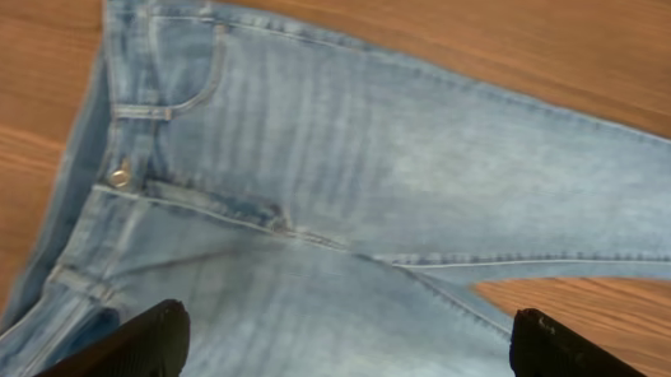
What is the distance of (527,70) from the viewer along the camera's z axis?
459 millimetres

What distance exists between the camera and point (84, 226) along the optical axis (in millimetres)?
401

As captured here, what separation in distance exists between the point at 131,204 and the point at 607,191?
0.515 meters

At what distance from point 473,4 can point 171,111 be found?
346 millimetres

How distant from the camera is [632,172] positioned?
0.468 metres

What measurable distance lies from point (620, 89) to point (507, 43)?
0.152m

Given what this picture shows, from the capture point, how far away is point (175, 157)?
1.352 feet

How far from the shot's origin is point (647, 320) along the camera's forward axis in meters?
0.463

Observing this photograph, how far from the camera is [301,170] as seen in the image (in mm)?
425

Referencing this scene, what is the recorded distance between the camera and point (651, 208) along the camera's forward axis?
46.9cm

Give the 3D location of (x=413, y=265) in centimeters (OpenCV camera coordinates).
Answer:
(8.2, 8.1, 43.4)

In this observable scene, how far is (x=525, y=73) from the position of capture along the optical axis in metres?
0.458

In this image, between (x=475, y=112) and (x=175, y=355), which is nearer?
(x=175, y=355)

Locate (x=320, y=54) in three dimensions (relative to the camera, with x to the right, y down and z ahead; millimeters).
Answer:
(-16, -141, 432)

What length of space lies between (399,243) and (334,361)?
0.135 m

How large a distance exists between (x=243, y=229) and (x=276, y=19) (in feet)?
0.720

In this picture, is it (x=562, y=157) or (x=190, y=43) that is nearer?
(x=190, y=43)

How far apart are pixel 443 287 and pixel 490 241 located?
7.2 centimetres

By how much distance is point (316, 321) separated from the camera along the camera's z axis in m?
0.421

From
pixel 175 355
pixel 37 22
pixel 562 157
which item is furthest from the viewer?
pixel 562 157

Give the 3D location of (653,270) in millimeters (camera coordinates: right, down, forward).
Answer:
(373, 96, 466)

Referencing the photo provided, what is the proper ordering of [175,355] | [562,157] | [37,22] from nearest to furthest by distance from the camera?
[175,355] < [37,22] < [562,157]

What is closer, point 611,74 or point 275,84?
point 275,84
